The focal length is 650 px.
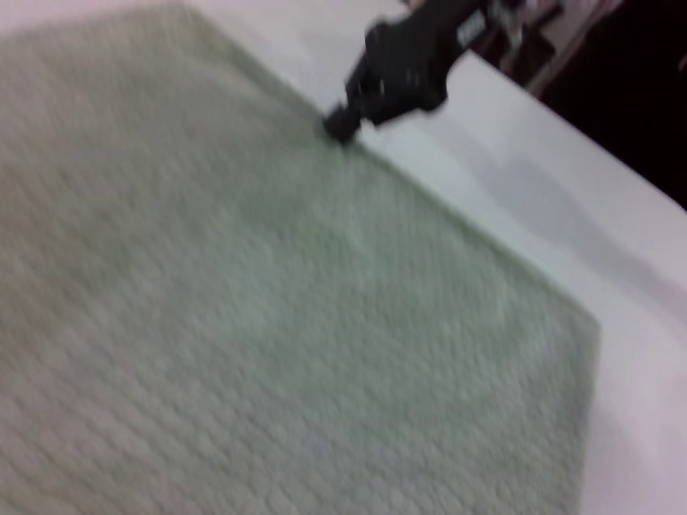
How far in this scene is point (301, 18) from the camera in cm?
57.3

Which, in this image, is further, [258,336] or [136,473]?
[258,336]

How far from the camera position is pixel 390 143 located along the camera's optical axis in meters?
0.493

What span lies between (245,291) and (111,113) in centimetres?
12.8

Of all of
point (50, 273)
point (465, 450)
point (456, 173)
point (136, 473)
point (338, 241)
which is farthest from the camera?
point (456, 173)

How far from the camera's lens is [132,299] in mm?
281

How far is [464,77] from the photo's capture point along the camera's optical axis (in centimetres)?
66.7

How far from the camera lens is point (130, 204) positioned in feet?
1.038

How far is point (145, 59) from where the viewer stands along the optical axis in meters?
0.403

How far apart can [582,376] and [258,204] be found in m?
0.222

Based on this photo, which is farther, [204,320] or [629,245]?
[629,245]

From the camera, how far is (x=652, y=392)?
43.3cm

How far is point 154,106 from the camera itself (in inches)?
14.78

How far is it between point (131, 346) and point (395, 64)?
229 millimetres

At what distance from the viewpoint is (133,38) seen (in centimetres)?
41.2

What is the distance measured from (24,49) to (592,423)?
37.7 centimetres

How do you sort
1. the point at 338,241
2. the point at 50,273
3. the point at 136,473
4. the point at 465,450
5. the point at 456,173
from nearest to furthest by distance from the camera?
the point at 136,473 → the point at 50,273 → the point at 465,450 → the point at 338,241 → the point at 456,173

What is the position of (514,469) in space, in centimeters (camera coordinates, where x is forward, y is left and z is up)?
(32.3, -8.7, -10.3)

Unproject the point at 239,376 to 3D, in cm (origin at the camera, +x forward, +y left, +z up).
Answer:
(28.1, 4.1, -5.0)

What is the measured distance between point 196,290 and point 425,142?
28.4 cm

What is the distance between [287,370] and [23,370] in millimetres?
108

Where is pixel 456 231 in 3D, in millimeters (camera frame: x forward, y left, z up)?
(442, -81, 20)

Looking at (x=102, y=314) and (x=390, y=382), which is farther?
(x=390, y=382)
